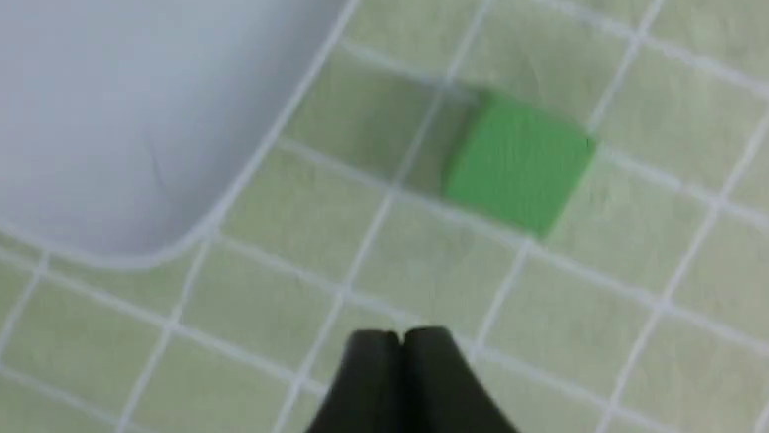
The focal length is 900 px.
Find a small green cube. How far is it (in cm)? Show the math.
Pixel: (524, 153)
Opposite edges: (463, 141), (573, 190)
Apparent span = √((573 − 463)² + (190 − 141)²) = 120 px
Actual span ≈ 3.5 cm
Depth = focal length × actual span ÷ apparent span = 900 × 3.5 ÷ 120 = 26.2 cm
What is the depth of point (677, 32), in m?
0.288
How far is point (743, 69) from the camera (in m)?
0.288
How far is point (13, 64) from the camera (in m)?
0.300
